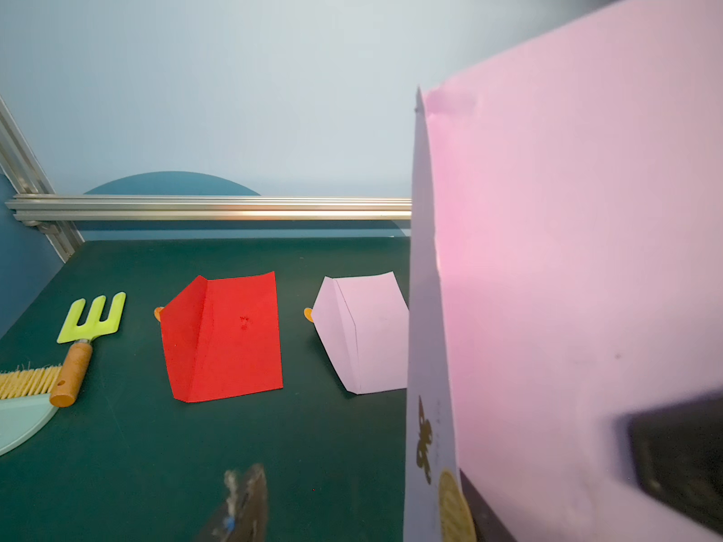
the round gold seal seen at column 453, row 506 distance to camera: 68 mm
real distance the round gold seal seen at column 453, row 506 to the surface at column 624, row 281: 81 mm
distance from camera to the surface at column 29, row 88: 427 mm
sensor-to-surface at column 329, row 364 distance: 391 mm
